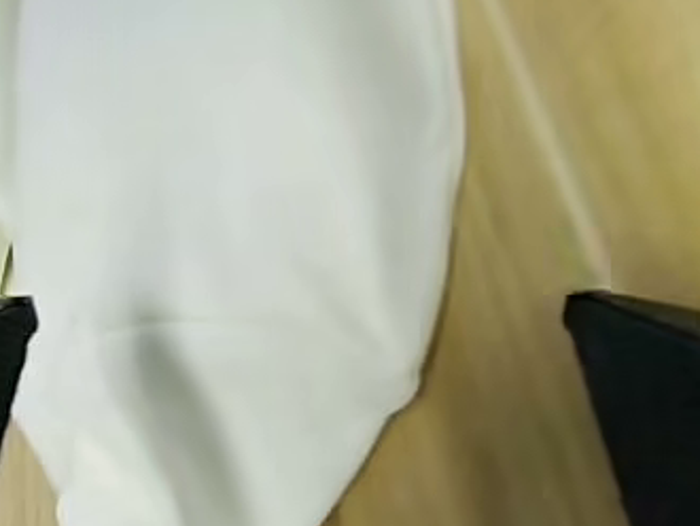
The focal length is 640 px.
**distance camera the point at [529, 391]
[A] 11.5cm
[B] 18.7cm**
[A]

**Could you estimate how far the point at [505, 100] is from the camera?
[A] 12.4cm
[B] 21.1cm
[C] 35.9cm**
[A]

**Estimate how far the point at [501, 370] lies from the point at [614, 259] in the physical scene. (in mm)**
27mm

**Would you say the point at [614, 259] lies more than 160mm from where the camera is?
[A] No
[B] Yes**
[A]

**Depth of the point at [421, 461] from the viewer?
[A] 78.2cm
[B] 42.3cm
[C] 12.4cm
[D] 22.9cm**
[C]

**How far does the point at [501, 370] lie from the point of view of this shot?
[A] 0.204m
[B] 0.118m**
[B]

